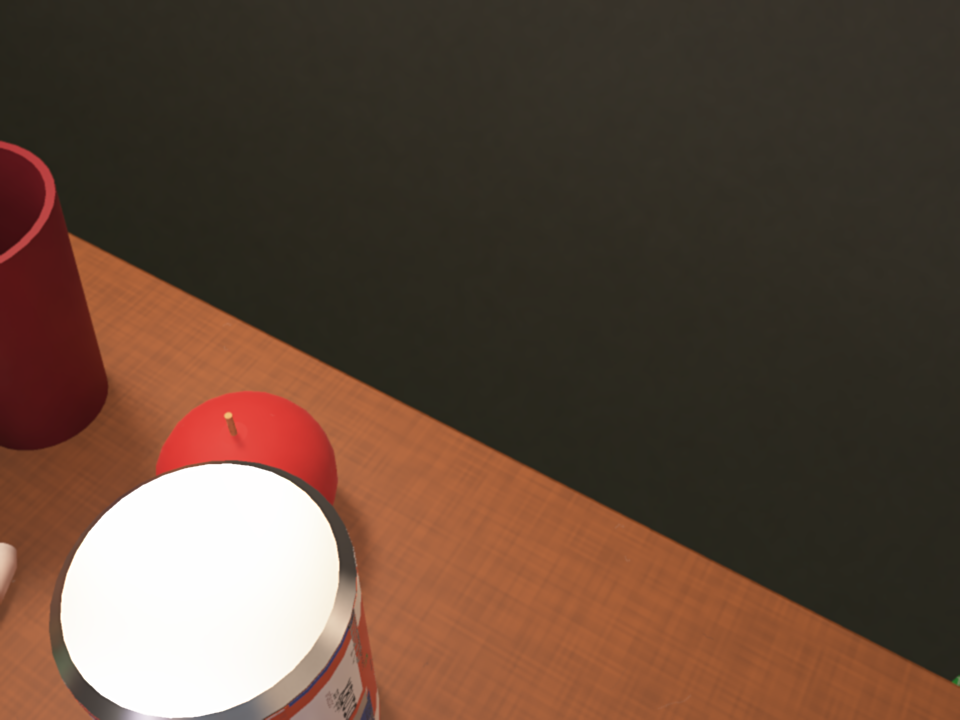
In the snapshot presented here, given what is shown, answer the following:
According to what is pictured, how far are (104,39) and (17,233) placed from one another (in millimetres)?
652

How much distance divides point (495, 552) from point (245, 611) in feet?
0.482

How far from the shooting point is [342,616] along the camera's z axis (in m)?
0.225

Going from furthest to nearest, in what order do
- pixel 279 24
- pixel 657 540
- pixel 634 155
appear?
pixel 279 24 > pixel 634 155 > pixel 657 540

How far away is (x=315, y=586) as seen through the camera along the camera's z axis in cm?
22.7

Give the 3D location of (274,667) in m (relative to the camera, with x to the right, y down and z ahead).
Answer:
(-0.047, 0.071, 0.214)

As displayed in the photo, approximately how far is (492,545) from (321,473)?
7.5 centimetres

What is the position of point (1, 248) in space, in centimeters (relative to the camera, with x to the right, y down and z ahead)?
(-18.8, -4.4, 36.7)

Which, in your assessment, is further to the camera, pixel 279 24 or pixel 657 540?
pixel 279 24

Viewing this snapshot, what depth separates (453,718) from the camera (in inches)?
12.44

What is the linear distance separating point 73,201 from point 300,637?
112.6cm

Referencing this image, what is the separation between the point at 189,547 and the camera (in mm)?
233

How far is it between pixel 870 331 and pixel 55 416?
0.547 meters

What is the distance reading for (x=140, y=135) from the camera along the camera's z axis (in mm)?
1010

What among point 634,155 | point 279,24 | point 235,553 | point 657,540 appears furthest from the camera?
point 279,24

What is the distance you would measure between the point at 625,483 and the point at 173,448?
71.3 centimetres

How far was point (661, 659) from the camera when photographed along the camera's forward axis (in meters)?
0.331

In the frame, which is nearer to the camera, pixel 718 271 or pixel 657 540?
pixel 657 540

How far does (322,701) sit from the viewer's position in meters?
0.229

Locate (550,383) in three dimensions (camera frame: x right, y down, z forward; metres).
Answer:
(0.070, 0.023, 0.925)

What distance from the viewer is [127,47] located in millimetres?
914

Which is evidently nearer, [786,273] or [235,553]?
[235,553]

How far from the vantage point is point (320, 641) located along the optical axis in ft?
0.719
